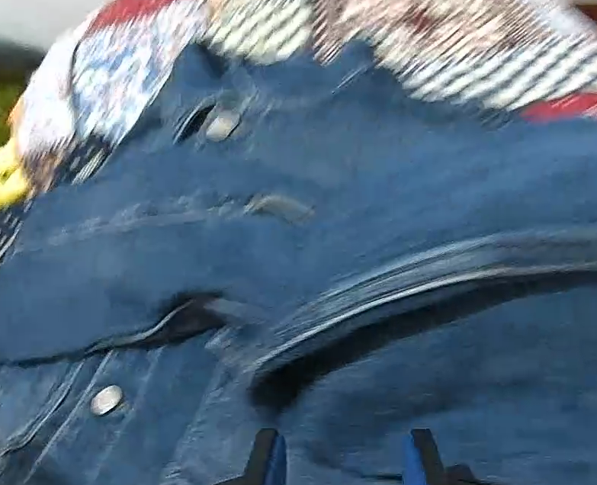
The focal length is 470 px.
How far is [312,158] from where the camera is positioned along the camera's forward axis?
0.30 meters

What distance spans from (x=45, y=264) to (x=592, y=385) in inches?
15.51

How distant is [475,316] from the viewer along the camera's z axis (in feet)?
0.52

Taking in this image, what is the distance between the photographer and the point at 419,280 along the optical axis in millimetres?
157

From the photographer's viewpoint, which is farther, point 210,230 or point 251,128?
point 251,128

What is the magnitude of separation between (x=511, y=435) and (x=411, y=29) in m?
0.42

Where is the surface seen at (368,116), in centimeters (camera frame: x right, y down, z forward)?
(4.6, -8.7, 30.9)

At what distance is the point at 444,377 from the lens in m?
0.16

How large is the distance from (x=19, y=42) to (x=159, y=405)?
181.0 cm

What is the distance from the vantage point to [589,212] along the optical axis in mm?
154

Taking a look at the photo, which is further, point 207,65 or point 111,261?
point 207,65

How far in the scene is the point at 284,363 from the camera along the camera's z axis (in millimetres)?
169

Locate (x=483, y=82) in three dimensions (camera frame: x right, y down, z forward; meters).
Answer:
(0.145, -0.135, 0.345)

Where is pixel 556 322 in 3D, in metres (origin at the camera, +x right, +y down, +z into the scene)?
(0.095, 0.027, 0.152)

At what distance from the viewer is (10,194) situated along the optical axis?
2.018 ft

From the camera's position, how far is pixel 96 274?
1.066 feet

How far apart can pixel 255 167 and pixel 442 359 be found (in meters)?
0.20

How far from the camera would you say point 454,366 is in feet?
0.52

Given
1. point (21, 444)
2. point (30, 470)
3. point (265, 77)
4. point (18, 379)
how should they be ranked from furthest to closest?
1. point (265, 77)
2. point (18, 379)
3. point (21, 444)
4. point (30, 470)

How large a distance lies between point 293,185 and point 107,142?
40.9 cm

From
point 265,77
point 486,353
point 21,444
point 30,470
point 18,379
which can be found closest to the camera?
point 486,353

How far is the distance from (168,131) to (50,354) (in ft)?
0.65

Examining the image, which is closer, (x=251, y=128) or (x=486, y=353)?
(x=486, y=353)
